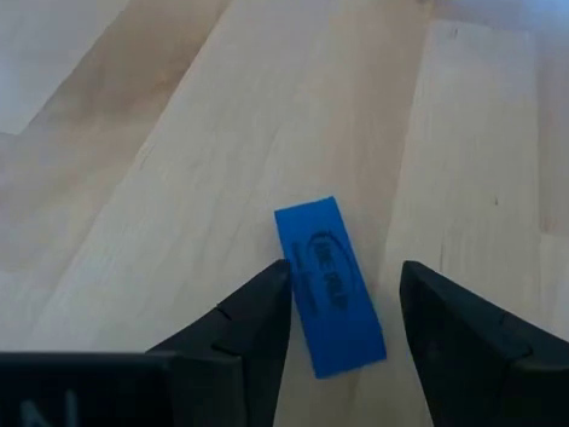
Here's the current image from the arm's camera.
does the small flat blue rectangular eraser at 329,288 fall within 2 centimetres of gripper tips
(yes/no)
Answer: yes
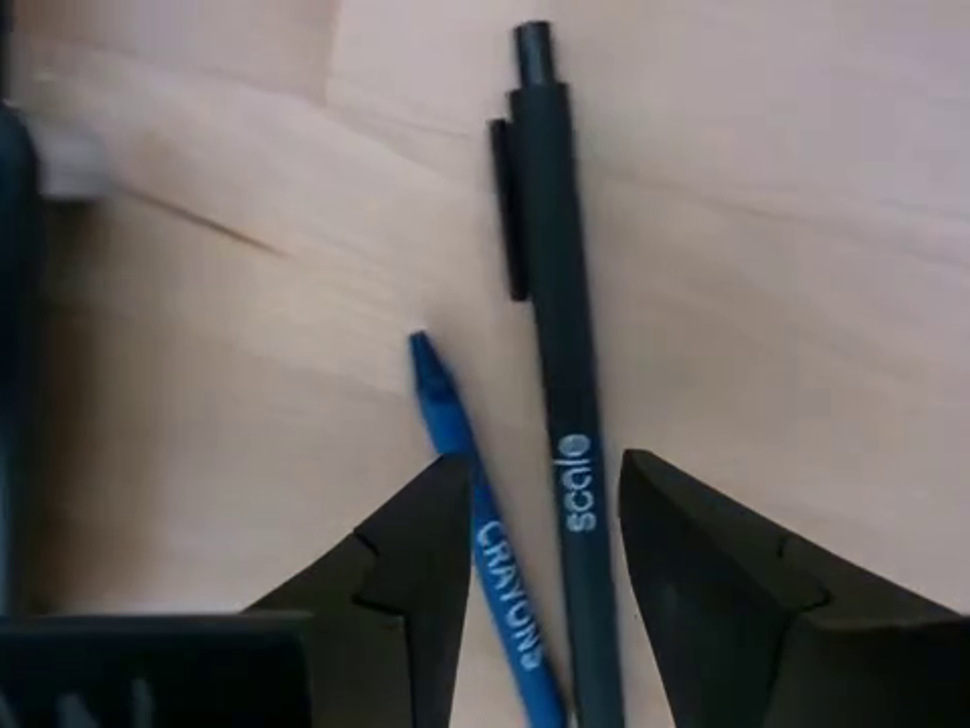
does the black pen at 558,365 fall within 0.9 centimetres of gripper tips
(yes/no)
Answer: no
